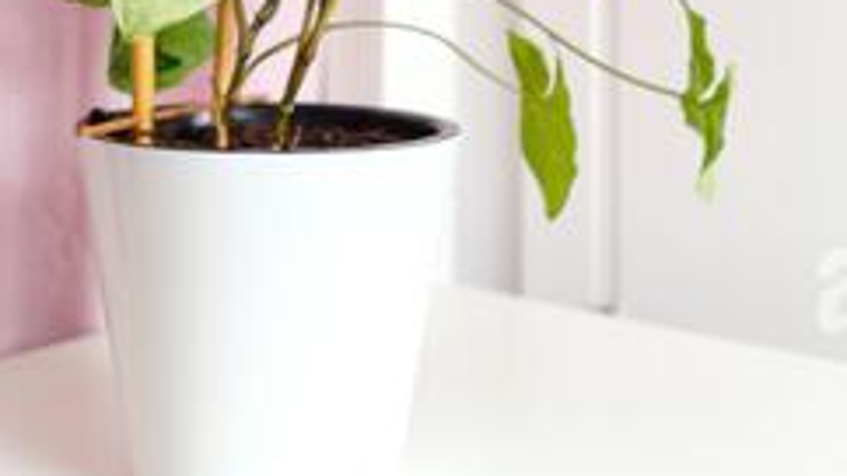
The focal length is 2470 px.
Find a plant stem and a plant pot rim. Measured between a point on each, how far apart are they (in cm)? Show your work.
Plant stem: pixel (523, 15), depth: about 108.7 cm
Plant pot rim: pixel (306, 117), depth: about 110.4 cm
Offset across the image: about 10.6 cm
Depth offset = 110.4 - 108.7 = 1.7 cm
Distance = sqrt(offset across the image^2 + depth offset^2) = sqrt(10.6^2 + 1.7^2) = 10.7 cm
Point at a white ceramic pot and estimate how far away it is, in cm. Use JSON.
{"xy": [271, 316], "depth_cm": 97.8}
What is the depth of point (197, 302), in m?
0.98
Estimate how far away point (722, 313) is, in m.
1.36
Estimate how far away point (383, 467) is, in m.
1.02
